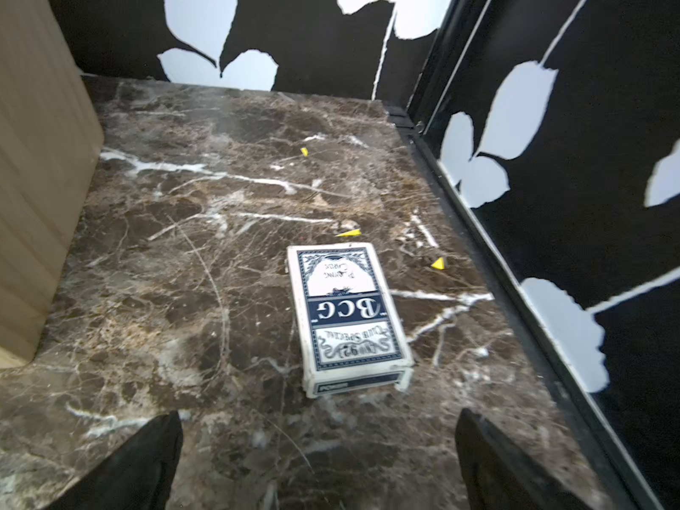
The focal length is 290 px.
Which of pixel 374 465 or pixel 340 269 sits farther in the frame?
pixel 340 269

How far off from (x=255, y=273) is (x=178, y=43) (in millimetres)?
299

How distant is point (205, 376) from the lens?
0.518 ft

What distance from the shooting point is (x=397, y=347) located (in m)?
0.18

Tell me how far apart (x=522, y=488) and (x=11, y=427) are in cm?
21.0

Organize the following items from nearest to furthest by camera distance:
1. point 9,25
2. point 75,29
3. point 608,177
point 9,25
point 608,177
point 75,29

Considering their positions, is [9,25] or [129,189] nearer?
[9,25]

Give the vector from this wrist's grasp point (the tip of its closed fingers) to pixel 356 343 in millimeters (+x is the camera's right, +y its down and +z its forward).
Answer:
(17, -3, 79)

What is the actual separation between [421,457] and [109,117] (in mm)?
374

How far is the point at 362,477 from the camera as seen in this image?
5.93 inches

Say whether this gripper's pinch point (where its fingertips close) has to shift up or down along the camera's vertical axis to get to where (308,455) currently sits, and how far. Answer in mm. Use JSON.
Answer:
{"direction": "down", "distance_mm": 47}

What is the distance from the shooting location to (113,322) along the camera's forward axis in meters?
0.16

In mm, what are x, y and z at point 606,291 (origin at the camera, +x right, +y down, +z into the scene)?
(225, 29, 264)

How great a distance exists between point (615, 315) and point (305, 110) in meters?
0.36

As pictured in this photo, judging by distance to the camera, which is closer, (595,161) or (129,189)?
(129,189)

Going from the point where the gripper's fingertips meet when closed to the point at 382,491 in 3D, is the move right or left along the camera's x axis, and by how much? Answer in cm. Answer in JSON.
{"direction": "right", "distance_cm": 3.0}

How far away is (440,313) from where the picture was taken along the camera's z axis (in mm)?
225

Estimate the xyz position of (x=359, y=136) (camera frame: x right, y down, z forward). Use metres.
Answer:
(0.022, -0.132, 0.349)

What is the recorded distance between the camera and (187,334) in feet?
0.55

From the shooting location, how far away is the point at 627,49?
25.0 centimetres

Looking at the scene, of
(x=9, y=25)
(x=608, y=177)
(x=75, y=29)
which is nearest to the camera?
(x=9, y=25)

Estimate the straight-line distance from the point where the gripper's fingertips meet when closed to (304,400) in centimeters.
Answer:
7.8

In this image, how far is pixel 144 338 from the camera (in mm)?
161

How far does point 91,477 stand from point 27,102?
0.654ft

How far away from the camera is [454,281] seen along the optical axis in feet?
0.81

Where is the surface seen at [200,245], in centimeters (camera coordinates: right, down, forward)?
(-10.6, -0.7, 20.7)

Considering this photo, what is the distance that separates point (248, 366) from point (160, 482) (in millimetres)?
90
